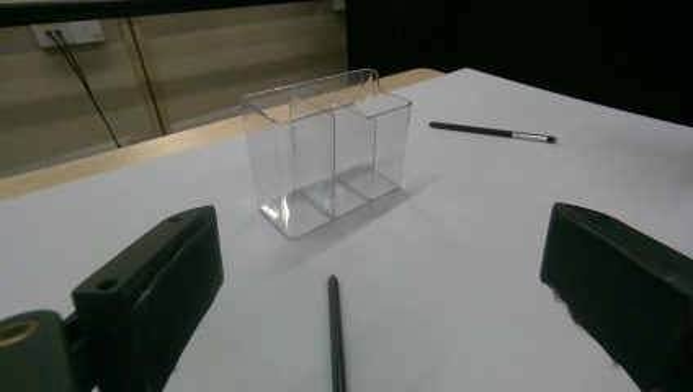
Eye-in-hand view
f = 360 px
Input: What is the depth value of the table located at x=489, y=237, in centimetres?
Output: ~28.8 centimetres
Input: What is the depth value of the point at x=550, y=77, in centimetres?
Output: ~103.4 centimetres
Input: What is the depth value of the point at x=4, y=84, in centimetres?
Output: ~103.4 centimetres
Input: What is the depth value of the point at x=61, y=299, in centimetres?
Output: ~23.0 centimetres
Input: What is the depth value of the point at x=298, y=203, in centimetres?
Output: ~26.4 centimetres
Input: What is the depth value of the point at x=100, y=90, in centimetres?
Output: ~120.4 centimetres
